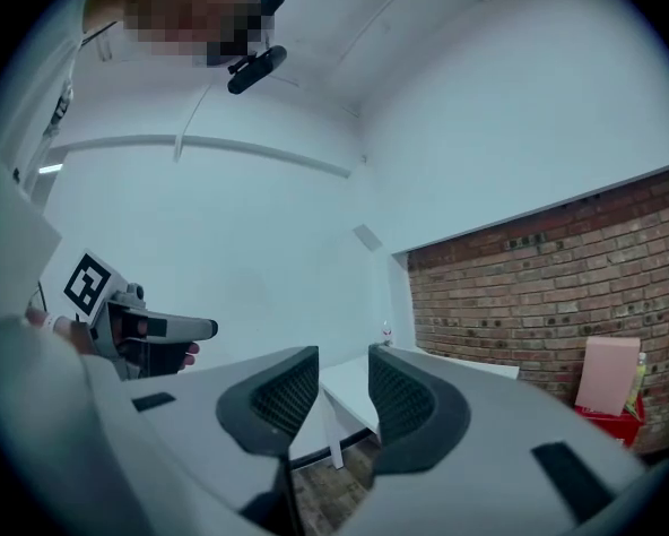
What is the true 3D distance from the surface at (x=313, y=282) to the surface at (x=336, y=198) in metres? Return JSON.
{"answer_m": 0.677}
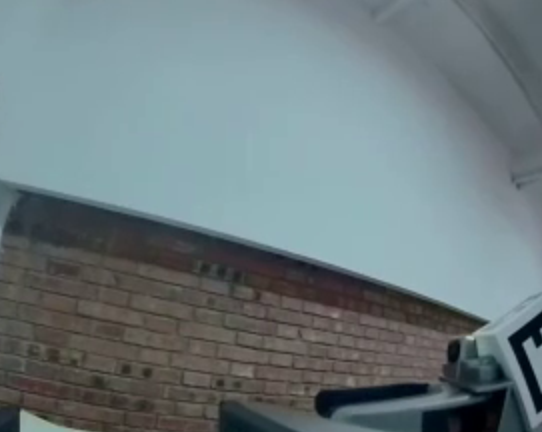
What is the true 3D distance from the surface at (x=217, y=99) to the surface at (x=83, y=227) in metres? Return JSON.
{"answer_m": 0.663}
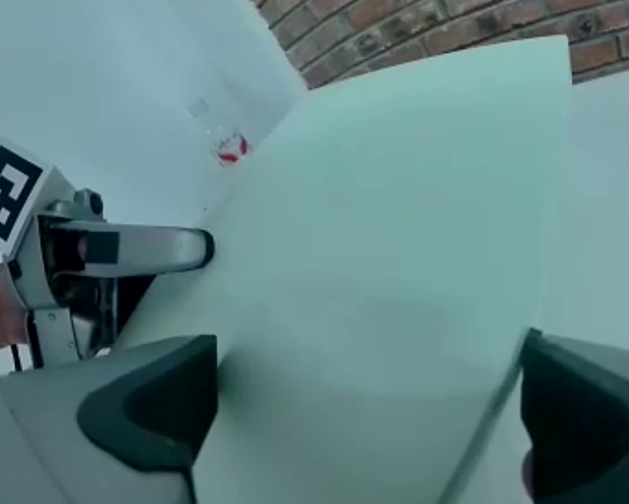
What is the true 3D distance from the surface at (x=620, y=168) to the surface at (x=113, y=89) in metres? Return JSON.
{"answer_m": 0.749}
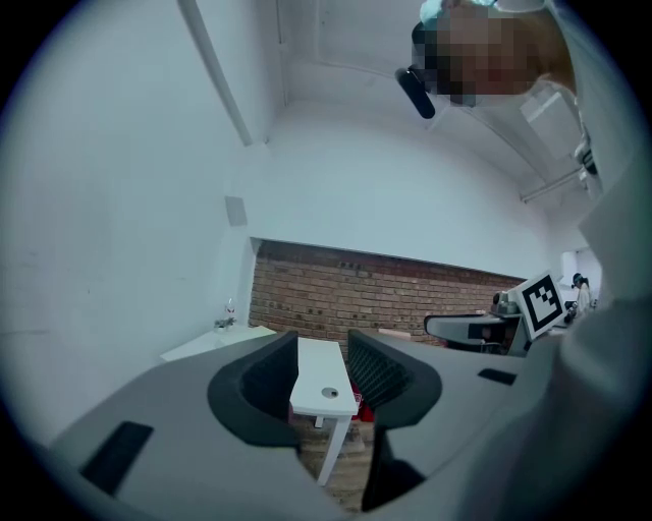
What is the true 3D distance from the surface at (x=432, y=136) to the surface at (x=310, y=284) in metres? Return JSON.
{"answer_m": 2.194}
